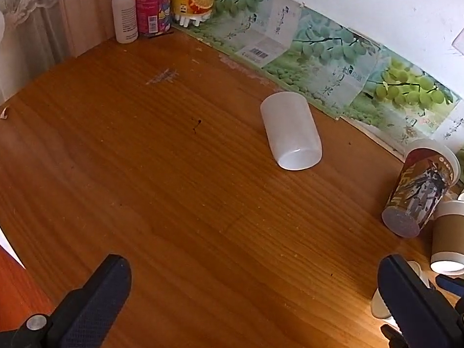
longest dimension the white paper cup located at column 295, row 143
around 0.101 metres
